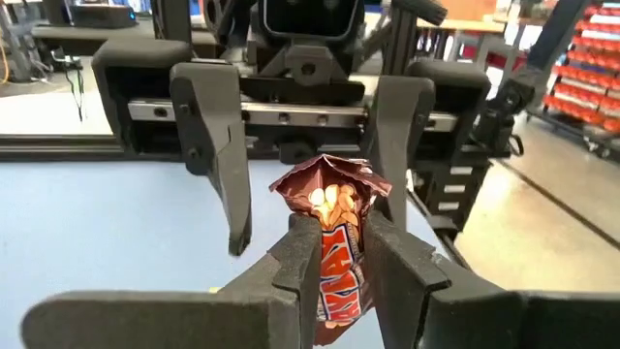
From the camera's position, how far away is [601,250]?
1691 mm

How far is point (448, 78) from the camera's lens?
15.1cm

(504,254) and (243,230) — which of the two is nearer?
(243,230)

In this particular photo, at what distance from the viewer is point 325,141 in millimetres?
181

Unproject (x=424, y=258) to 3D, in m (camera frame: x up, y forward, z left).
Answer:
(-0.018, 0.071, -0.026)

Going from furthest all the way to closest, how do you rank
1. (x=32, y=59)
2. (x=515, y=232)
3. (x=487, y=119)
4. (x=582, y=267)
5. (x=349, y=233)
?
(x=32, y=59) > (x=515, y=232) > (x=582, y=267) > (x=487, y=119) > (x=349, y=233)

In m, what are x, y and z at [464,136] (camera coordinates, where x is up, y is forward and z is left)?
(0.023, 0.175, -0.085)

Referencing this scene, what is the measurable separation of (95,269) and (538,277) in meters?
1.794

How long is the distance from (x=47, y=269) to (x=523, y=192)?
255.3cm

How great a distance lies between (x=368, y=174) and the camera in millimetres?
106

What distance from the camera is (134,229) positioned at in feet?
1.250

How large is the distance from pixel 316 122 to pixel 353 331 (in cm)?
21.0

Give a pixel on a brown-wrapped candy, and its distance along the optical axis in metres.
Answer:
(334, 228), 0.100 metres

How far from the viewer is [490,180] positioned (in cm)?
230.7

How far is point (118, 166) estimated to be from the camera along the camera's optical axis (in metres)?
0.507

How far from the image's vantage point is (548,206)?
2035mm

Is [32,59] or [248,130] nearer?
[248,130]

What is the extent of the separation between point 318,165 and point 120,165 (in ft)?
1.674
